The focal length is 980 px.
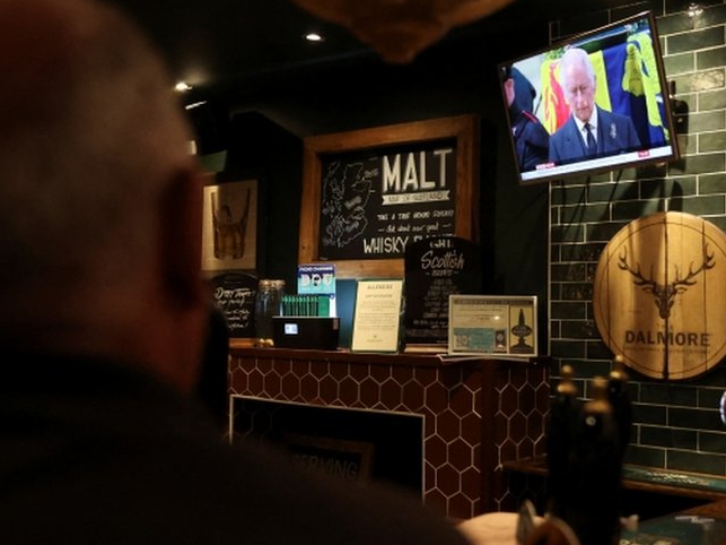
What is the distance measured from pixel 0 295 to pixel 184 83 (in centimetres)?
586

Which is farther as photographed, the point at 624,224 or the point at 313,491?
the point at 624,224

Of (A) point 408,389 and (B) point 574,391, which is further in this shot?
(A) point 408,389

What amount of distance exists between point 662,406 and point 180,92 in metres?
3.76

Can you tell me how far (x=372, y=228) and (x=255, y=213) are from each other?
0.91 metres

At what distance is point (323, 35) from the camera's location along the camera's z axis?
509 cm

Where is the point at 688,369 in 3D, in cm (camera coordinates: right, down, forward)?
(138, 41, 416)

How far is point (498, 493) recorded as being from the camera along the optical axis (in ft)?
14.3

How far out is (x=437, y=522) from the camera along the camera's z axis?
66 cm

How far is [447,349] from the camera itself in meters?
4.72

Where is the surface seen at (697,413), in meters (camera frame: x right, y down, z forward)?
(1.42, 0.60, 4.18)

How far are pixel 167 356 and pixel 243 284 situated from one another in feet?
17.6

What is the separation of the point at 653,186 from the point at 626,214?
18 cm

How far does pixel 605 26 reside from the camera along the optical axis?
4173 mm

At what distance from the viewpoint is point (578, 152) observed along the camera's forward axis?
4.29 m

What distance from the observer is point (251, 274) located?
6036 mm

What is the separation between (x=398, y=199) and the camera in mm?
5361

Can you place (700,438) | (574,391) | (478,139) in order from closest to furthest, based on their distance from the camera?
(574,391), (700,438), (478,139)

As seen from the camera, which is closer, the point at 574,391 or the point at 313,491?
the point at 313,491

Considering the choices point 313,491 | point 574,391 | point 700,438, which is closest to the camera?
point 313,491

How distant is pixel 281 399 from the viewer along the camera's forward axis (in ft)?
17.0

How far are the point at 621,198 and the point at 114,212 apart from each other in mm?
4018

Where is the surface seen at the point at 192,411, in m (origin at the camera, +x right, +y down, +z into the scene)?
(-0.12, 0.09, 0.66)
